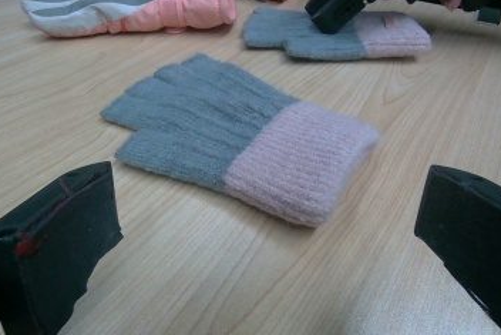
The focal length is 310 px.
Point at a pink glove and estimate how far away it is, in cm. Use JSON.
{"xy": [91, 13], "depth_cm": 27.3}
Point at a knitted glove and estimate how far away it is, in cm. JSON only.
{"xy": [380, 33], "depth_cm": 25.9}
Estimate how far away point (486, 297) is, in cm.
6.8
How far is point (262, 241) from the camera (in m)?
0.14
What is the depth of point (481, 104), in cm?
21.4
